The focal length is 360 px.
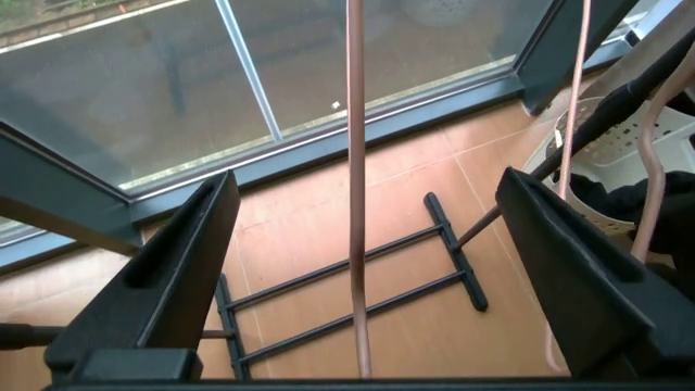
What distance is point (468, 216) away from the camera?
1.159m

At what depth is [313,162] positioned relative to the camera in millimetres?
1178

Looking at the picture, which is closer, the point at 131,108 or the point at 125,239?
the point at 131,108

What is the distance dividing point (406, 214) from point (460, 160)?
0.920 ft

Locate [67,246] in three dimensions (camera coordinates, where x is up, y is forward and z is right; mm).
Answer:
(-162, 1094, -864)

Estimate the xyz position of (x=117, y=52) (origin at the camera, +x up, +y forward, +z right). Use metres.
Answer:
(0.280, 0.698, -0.451)

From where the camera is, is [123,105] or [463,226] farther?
[463,226]

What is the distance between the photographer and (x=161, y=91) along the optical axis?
0.817m

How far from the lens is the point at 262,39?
0.791 meters

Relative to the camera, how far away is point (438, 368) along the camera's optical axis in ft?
3.282

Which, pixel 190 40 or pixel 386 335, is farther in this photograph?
pixel 386 335

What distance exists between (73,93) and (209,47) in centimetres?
30.0

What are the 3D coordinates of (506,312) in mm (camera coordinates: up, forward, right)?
(-353, 1053, 482)

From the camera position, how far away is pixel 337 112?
1154 mm

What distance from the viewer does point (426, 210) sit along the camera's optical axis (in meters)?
1.165

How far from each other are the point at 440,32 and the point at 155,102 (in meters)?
0.764

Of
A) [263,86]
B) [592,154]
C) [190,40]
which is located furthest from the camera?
[592,154]

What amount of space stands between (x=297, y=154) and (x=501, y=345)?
2.792 feet

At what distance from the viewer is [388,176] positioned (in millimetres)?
1208

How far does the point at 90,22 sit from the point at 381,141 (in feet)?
2.780

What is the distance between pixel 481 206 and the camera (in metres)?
1.169

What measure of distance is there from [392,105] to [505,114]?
43.2 centimetres

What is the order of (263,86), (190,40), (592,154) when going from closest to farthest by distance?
(190,40)
(263,86)
(592,154)
